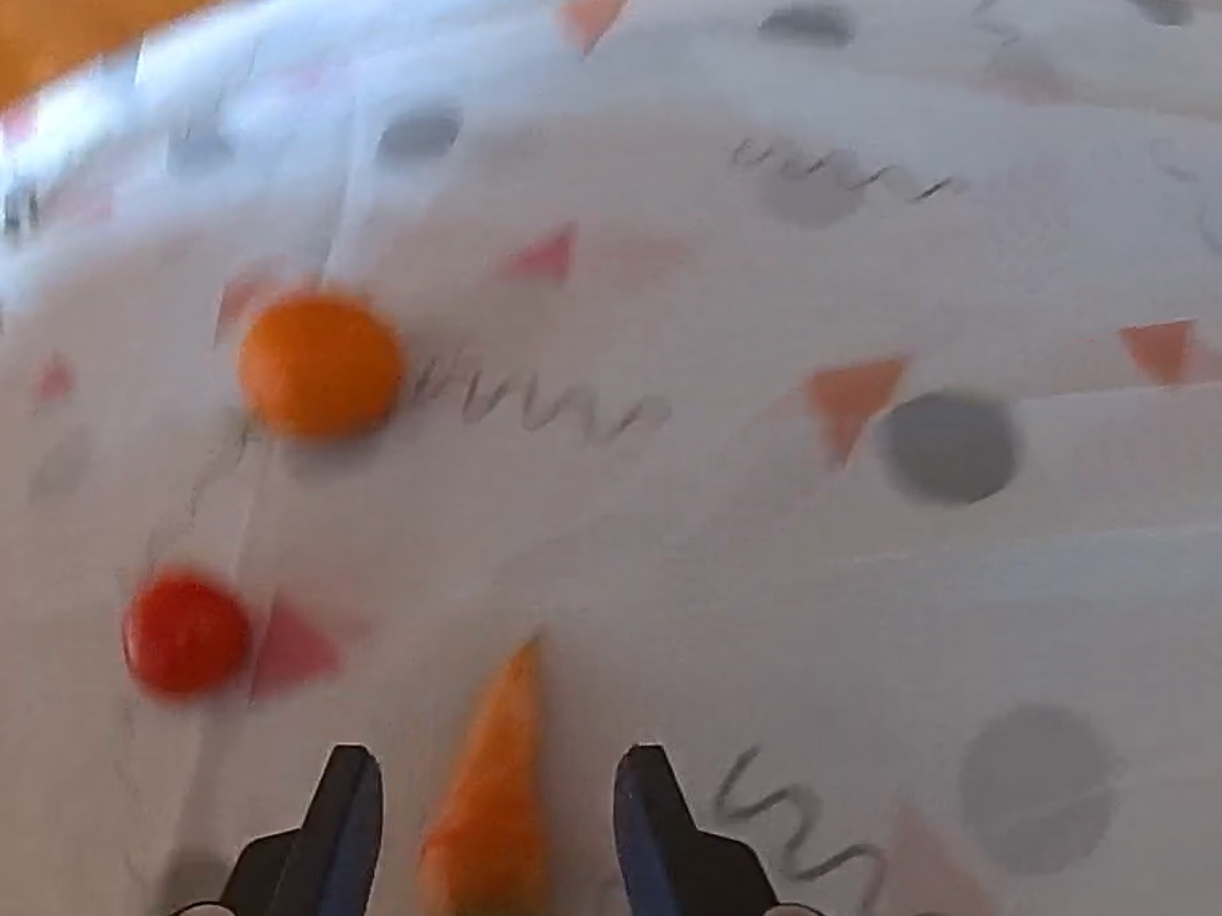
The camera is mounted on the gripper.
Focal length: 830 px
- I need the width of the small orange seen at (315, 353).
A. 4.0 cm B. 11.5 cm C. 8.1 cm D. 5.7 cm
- A
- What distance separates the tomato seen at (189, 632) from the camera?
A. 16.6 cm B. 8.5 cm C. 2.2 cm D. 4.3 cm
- A
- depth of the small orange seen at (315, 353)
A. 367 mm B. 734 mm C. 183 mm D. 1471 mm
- C
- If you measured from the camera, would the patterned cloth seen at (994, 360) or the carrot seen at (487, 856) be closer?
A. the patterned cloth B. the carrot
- B
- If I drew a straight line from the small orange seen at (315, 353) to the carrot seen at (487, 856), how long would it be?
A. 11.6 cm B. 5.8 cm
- A
